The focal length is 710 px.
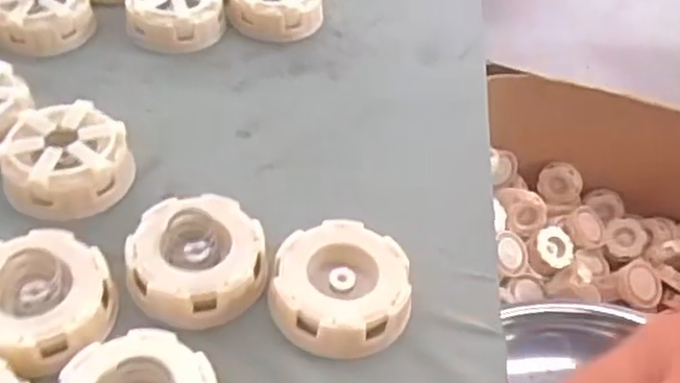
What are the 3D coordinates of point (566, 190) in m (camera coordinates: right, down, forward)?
(0.332, -0.001, 1.049)

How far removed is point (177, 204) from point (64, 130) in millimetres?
71

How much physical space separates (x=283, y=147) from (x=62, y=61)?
0.148 m

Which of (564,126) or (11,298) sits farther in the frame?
(564,126)

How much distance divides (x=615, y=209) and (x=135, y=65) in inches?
33.11

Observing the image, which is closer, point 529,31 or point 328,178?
point 328,178

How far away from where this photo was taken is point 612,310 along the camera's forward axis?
0.830 metres

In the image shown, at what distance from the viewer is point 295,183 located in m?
0.383

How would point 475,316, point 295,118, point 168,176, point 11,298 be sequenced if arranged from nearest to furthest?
point 11,298
point 475,316
point 168,176
point 295,118

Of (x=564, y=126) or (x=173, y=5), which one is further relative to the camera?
(x=564, y=126)

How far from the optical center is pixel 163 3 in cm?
43.2

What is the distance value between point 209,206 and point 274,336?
70 millimetres

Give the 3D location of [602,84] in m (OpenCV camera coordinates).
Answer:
(0.657, -0.269, 1.801)

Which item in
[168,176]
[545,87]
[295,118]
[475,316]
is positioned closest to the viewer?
[475,316]

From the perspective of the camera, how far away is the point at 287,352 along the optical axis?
0.303 m

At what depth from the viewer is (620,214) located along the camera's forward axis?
1.078 m

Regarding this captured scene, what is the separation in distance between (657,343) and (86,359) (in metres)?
0.198

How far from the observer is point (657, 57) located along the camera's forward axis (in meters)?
1.737

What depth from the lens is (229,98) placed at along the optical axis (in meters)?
0.415

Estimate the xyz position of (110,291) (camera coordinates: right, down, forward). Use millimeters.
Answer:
(-97, 42, 298)

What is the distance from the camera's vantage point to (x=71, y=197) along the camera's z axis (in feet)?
1.092

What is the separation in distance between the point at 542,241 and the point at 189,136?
724mm

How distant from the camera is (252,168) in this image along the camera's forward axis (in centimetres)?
38.3
